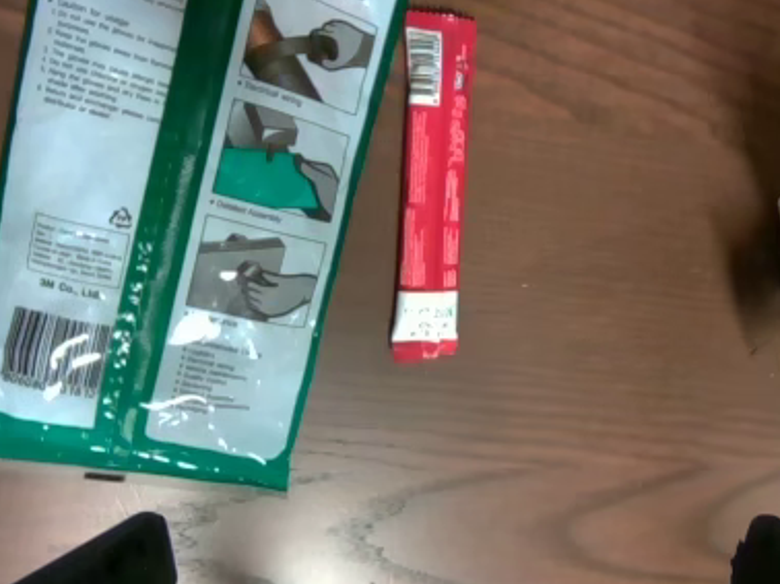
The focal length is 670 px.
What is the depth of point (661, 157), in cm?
34.5
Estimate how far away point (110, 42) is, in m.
0.250
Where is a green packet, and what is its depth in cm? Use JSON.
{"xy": [207, 46], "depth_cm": 25.9}
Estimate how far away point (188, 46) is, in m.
0.257
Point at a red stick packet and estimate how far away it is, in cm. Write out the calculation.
Position in the image: (440, 31)
Edges: (427, 359), (441, 10)
Size in the image = sqrt((441 - 427)^2 + (359 - 10)^2) = 349 px
Actual size ≈ 15.7 cm
Depth = focal length * actual size / size in the image = 670 * 15.7 / 349 = 30.1 cm
